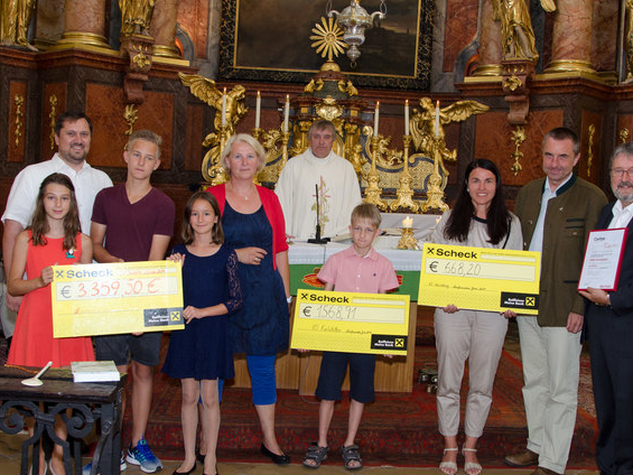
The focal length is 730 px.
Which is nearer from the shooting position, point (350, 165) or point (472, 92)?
point (350, 165)

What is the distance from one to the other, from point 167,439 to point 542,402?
2280 millimetres

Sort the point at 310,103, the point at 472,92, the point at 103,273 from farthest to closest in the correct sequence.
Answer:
the point at 472,92, the point at 310,103, the point at 103,273

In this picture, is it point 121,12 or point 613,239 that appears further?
point 121,12

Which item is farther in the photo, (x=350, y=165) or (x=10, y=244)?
(x=350, y=165)

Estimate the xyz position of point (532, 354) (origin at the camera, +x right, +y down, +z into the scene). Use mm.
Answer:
(1236, 669, 4172)

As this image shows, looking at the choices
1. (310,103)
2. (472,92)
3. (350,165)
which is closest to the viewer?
(350,165)

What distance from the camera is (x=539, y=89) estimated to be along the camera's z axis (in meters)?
8.73

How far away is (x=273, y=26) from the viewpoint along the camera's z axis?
33.8 ft

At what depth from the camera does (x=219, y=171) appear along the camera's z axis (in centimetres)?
699

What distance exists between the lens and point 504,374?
243 inches

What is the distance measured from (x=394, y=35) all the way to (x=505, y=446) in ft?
23.2

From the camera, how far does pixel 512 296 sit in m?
3.99

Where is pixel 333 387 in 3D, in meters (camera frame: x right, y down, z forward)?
(0.10, 0.86, 4.20)

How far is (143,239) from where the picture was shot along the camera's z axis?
155 inches

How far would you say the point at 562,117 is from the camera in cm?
860

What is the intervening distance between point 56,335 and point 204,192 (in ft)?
3.41

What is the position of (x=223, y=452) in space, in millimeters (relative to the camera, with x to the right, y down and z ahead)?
(-575, 1327, 4539)

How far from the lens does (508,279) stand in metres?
4.00

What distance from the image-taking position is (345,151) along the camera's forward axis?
785 cm

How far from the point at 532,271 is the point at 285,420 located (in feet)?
6.04

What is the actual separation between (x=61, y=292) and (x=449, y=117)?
590cm

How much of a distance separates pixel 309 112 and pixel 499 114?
267cm
